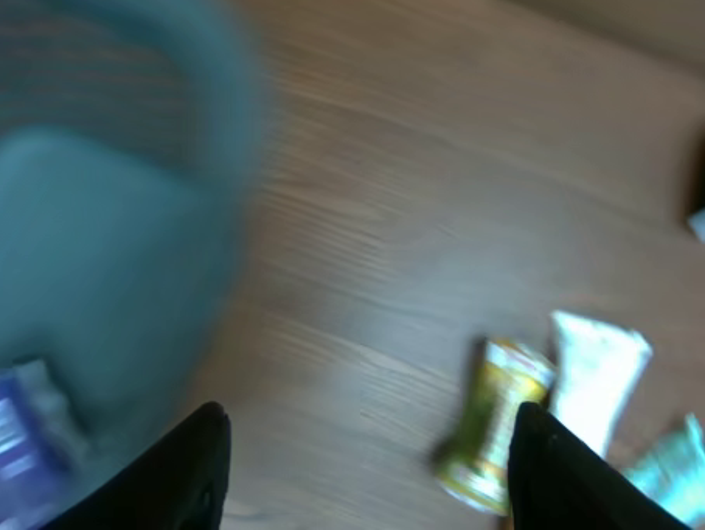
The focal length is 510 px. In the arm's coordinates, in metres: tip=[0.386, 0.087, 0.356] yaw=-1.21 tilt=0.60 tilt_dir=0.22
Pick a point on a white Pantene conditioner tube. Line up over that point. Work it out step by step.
White Pantene conditioner tube: at (603, 352)
Where the gripper would land: (321, 345)
Offset right in the image ≈ 0.246 m
Offset up in the image ≈ -0.004 m
Image right, in the arm's axes = (cos(yaw), sin(yaw)) = (cos(-1.21), sin(-1.21)) = (0.353, -0.936)
Image up, in the arm's axes = (-sin(yaw), cos(yaw)) = (0.936, 0.353)
Move = offset right × image right + offset up × image up = 0.246 × (0.353, -0.936) + (-0.004) × (0.936, 0.353) = (0.083, -0.232) m
Target = tip + move = (0.386, 0.087) + (0.083, -0.232) = (0.469, -0.145) m
Distance to move = √(0.083² + (-0.232)²) = 0.246 m
Already lined up (within 0.02 m)? 0.246 ≥ 0.02, so no
